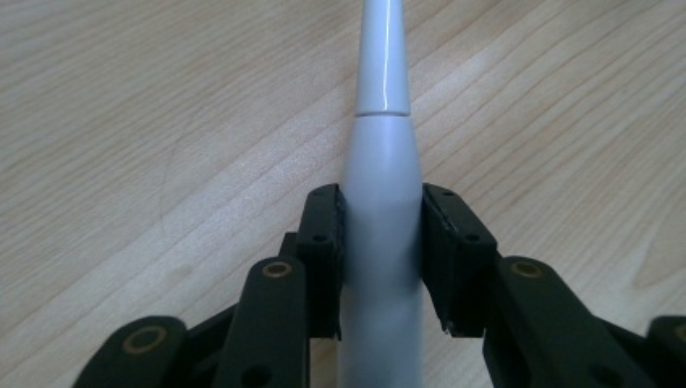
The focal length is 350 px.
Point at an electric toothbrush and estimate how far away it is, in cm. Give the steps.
Location: (381, 201)
Edge pixels: (343, 194), (421, 194)
Apparent size = 421 - 343 = 78 px
Real size ≈ 2.1 cm
Distance from the camera = focal length × real size / apparent size = 350 × 2.1 / 78 = 9.4 cm
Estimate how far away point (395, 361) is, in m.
0.091
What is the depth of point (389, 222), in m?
0.091
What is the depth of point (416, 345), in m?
0.094
